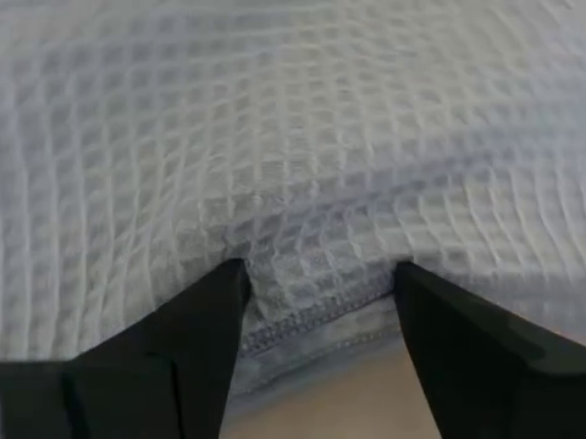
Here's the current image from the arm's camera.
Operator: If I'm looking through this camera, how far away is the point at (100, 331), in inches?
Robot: 4.1 in.
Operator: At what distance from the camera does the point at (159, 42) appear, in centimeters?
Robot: 11.2 cm.
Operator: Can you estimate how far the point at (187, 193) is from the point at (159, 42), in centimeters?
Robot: 4.5 cm.
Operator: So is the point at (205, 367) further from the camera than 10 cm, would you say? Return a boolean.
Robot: False
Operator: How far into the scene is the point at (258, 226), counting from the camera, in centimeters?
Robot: 10.5 cm.
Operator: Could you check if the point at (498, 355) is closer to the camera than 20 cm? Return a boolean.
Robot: True
